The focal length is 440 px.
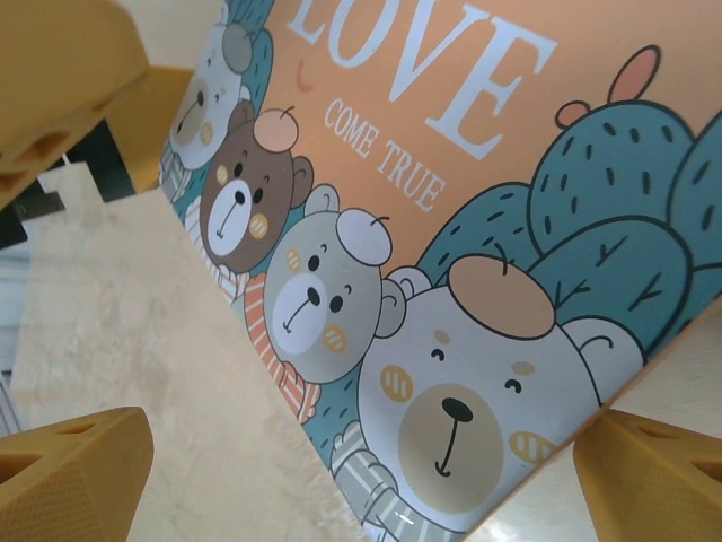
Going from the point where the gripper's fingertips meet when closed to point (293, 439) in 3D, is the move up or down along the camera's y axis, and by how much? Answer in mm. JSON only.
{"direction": "down", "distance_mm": 49}

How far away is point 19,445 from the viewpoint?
0.244ft

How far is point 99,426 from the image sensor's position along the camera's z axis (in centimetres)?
8.1

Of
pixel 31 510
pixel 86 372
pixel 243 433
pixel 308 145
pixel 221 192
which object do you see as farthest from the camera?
pixel 86 372

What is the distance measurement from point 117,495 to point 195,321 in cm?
21.8

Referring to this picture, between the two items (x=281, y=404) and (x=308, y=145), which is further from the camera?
(x=281, y=404)

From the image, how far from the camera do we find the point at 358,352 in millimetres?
97

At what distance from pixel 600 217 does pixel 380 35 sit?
0.058m

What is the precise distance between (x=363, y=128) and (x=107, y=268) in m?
0.392

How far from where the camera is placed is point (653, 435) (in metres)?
0.080

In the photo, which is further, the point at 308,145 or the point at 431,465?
the point at 308,145

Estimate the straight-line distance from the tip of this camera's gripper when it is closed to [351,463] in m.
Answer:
0.010

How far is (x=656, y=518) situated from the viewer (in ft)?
0.230

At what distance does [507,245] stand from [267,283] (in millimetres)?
66

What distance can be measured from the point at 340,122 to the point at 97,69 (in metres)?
0.049

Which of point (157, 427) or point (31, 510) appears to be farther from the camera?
point (157, 427)

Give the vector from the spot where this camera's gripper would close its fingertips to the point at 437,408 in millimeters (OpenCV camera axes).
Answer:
(13, -9, -9)

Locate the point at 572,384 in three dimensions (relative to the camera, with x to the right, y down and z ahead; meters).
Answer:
(0.033, 0.018, 0.069)

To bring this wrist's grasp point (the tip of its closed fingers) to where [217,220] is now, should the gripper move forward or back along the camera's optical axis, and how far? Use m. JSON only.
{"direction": "forward", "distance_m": 0.042}

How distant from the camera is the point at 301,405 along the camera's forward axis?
0.360ft

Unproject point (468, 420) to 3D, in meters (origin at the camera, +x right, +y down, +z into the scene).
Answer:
(0.019, 0.027, 0.080)

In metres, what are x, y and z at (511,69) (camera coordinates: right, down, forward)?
(0.025, -0.034, 0.074)

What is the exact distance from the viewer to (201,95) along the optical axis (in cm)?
14.5

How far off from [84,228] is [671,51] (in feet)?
1.708

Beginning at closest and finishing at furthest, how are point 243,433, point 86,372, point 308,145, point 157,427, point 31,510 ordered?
point 31,510
point 308,145
point 243,433
point 157,427
point 86,372

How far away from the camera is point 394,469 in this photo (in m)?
0.091

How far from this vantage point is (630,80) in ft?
0.207
